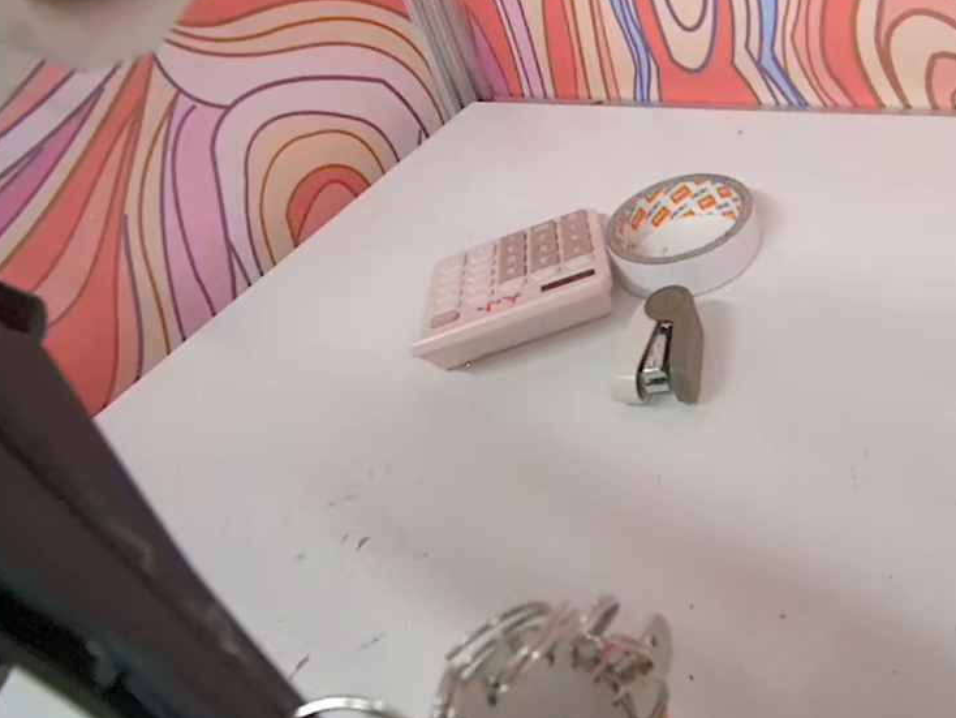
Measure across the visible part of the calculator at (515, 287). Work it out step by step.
True size: about 11.6 cm
Edges: (423, 320), (606, 256)
Size in pixels = sqrt((606 - 423)^2 + (320 - 256)^2) = 194 px
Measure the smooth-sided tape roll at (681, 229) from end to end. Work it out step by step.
True size: about 8.8 cm
Edges: (610, 254), (756, 218)
Size in pixels = sqrt((756 - 610)^2 + (254 - 218)^2) = 150 px
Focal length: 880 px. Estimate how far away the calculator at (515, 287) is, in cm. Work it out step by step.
Depth = focal length * true size / size in pixels = 880 * 11.6 / 194 = 52.6 cm
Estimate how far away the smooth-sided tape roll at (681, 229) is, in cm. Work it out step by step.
Depth = focal length * true size / size in pixels = 880 * 8.8 / 150 = 51.6 cm
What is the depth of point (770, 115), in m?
0.645
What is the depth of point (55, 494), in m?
0.108
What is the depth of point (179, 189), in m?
0.707
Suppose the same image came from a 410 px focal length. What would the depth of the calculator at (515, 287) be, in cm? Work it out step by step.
Depth = focal length * true size / size in pixels = 410 * 11.6 / 194 = 24.5 cm
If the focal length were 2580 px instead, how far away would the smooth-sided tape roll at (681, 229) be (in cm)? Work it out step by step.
Depth = focal length * true size / size in pixels = 2580 * 8.8 / 150 = 151.4 cm
